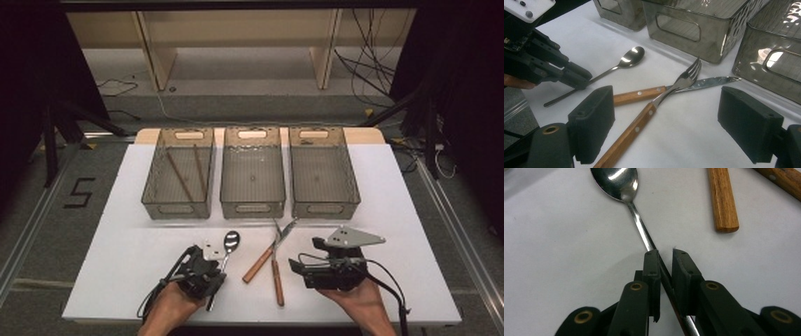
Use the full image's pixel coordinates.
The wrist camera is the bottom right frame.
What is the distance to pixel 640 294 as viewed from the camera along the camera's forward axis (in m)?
0.062

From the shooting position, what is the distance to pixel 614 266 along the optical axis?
0.112m

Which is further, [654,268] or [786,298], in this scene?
[786,298]

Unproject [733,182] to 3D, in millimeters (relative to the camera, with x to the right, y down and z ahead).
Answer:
(70, -61, 131)

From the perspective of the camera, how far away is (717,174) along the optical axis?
0.119 m

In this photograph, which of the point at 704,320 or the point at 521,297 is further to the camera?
the point at 521,297

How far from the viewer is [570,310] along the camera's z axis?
0.105m

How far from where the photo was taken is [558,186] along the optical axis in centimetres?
12.8

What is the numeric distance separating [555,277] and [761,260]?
0.154 metres

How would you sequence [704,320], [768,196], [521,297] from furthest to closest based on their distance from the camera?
[768,196] → [521,297] → [704,320]

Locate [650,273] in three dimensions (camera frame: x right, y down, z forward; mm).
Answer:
(-1, 10, 71)

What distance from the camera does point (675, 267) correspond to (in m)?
0.087

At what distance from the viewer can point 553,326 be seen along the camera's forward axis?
0.102m

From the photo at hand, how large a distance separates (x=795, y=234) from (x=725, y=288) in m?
0.103

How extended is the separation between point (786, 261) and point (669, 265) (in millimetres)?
92

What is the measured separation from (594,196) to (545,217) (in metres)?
0.042

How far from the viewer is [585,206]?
0.407 ft
